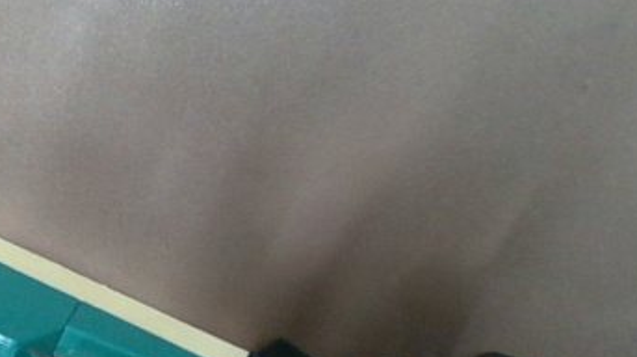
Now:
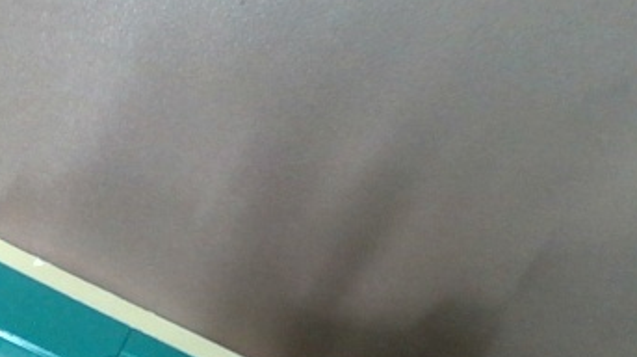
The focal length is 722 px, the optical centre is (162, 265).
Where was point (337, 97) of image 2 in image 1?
[300, 44]
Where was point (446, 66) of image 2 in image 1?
[419, 7]
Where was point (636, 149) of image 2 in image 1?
[625, 97]
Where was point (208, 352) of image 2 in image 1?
[166, 327]
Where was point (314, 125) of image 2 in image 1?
[277, 75]
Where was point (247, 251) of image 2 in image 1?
[207, 217]
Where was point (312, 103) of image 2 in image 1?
[274, 51]
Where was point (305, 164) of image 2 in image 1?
[267, 119]
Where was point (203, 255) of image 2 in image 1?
[159, 222]
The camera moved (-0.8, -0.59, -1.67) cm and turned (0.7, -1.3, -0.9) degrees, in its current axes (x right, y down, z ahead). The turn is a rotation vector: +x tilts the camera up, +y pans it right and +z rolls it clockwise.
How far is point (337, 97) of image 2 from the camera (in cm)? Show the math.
In image 1: (300, 44)
Lens distortion: small
Corrected for the turn = (300, 44) rotated by (-0.7, 1.3, 0.9) degrees = (320, 55)
Parallax in y = 55 - 97 = -42 px
Pixels from centre = 55 - 265 = -210 px
Depth = (focal length × move down - pixels from centre × move ahead) / parallax = (722 × (-0.59) - (-210) × (-1.67)) / (-42) = (-425.98 - 350.7) / (-42) = -776.68 / (-42) = 18.5 cm
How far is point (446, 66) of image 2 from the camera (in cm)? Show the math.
In image 1: (419, 7)
Lens distortion: small
Corrected for the turn = (419, 7) rotated by (-0.7, 1.3, 0.9) degrees = (440, 19)
Parallax in y = 19 - 66 = -47 px
Pixels from centre = 19 - 265 = -246 px
Depth = (focal length × move down - pixels from centre × move ahead) / parallax = (722 × (-0.59) - (-246) × (-1.67)) / (-47) = (-425.98 - 410.82) / (-47) = -836.8 / (-47) = 17.8 cm
